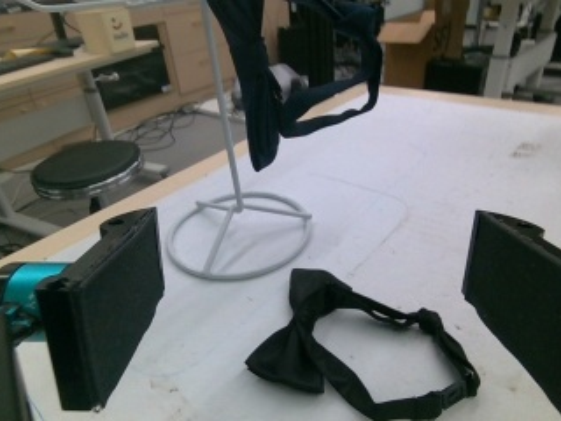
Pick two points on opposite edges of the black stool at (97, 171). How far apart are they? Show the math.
True size: about 28.7 cm
Edges: (44, 198), (138, 151)
Size in pixels = sqrt((138 - 44)^2 + (198 - 151)^2) = 105 px
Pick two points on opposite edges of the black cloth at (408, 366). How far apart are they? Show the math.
True size: about 11.1 cm
Edges: (290, 322), (475, 392)
Size in pixels = sqrt((475 - 290)^2 + (392 - 322)^2) = 198 px
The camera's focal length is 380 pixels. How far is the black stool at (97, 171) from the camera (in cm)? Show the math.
Depth = focal length * true size / size in pixels = 380 * 28.7 / 105 = 103.9 cm
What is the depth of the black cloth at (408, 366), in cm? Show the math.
Depth = focal length * true size / size in pixels = 380 * 11.1 / 198 = 21.3 cm
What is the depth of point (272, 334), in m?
0.261
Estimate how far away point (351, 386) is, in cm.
21.2
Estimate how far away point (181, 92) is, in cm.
286.8
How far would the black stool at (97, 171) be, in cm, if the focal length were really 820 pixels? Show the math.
Depth = focal length * true size / size in pixels = 820 * 28.7 / 105 = 224.1 cm
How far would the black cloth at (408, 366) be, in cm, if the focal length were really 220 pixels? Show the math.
Depth = focal length * true size / size in pixels = 220 * 11.1 / 198 = 12.3 cm
